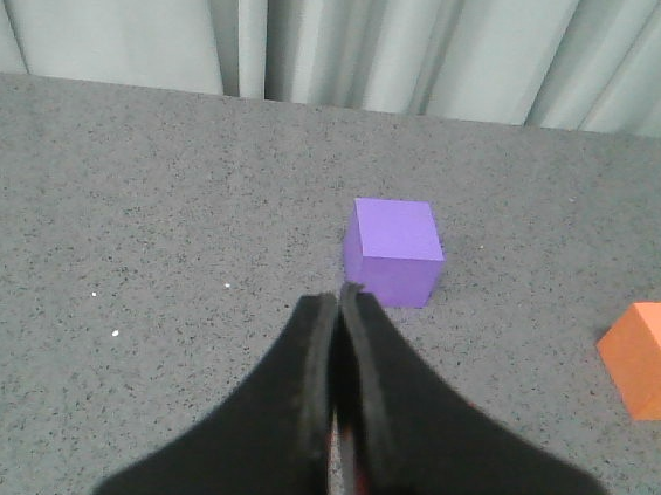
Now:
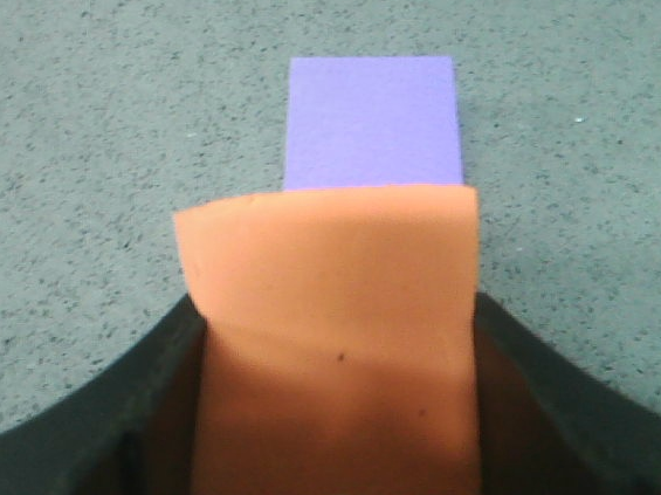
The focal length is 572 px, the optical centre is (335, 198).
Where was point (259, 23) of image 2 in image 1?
[310, 188]
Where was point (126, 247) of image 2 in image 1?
[253, 295]
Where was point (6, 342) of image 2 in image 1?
[191, 340]
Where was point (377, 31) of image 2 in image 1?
[375, 196]
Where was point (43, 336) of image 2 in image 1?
[212, 337]
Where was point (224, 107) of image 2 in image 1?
[297, 228]
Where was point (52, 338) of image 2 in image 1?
[217, 338]
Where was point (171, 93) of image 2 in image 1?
[266, 219]
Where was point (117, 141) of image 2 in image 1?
[239, 241]
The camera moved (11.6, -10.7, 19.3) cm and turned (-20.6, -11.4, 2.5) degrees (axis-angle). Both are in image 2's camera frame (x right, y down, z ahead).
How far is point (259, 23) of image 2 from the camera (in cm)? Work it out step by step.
Match in image 1: (310, 188)
Lens distortion: small
Corrected for the turn = (310, 188) rotated by (20.6, 11.4, -2.5) degrees = (423, -32)
Shift in x = 423 - 259 = 164 px
Pixels from centre = 423 - 335 = 88 px
Depth = (focal length · move right - pixels from centre · move ahead) / shift = (572 · 11.6 - 88 · 19.3) / 164 = (6635.2 - 1698.4) / 164 = 4936.8 / 164 = 30.1 cm
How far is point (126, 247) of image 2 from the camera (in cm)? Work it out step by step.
Match in image 1: (253, 295)
Lens distortion: small
Corrected for the turn = (253, 295) rotated by (20.6, 11.4, -2.5) degrees = (368, 87)
Shift in x = 368 - 126 = 242 px
Pixels from centre = 368 - 335 = 33 px
Depth = (focal length · move right - pixels from centre · move ahead) / shift = (572 · 11.6 - 33 · 19.3) / 242 = (6635.2 - 636.9) / 242 = 5998.3 / 242 = 24.8 cm
